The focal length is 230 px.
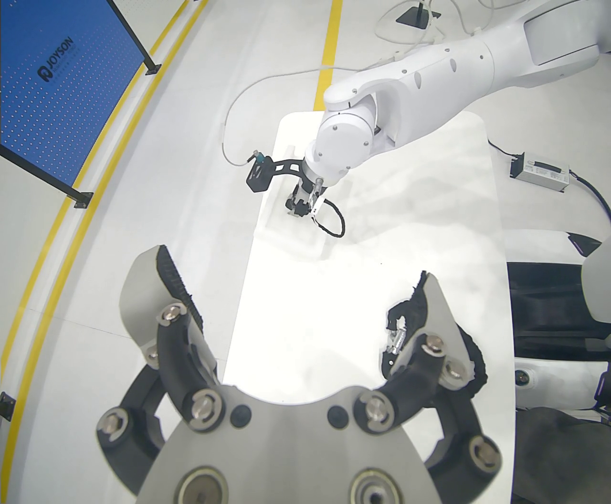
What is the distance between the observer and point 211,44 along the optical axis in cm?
212.9

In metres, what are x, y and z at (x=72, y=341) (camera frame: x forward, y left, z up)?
(1.297, 1.329, -0.515)

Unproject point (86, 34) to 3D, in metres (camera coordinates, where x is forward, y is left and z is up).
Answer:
(1.484, 1.547, 1.661)

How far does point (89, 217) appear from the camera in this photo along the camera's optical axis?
162.8 cm

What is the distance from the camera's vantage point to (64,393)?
1.191 m

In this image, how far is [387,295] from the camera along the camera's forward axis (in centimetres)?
51.0

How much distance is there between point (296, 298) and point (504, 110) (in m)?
1.867

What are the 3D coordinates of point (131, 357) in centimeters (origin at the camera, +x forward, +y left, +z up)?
(119.1, 87.0, -54.6)

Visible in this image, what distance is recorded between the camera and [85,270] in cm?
146.5

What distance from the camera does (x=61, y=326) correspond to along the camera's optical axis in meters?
1.350

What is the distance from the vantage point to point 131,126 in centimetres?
190.2

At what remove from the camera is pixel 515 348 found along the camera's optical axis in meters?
0.738

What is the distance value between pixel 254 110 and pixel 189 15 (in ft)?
6.835

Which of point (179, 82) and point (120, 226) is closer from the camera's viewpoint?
point (120, 226)

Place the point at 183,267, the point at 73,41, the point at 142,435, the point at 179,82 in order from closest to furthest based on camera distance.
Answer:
the point at 142,435, the point at 183,267, the point at 73,41, the point at 179,82

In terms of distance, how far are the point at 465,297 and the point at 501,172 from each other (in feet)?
3.998

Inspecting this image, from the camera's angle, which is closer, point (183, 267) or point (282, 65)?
point (183, 267)

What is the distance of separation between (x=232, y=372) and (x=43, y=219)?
218.9 cm

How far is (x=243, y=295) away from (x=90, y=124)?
212.7cm

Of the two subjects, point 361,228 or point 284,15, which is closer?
point 361,228

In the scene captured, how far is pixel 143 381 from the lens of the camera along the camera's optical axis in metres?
0.078

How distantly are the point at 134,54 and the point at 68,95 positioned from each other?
85.2 cm

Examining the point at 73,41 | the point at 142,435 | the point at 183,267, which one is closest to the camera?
the point at 142,435
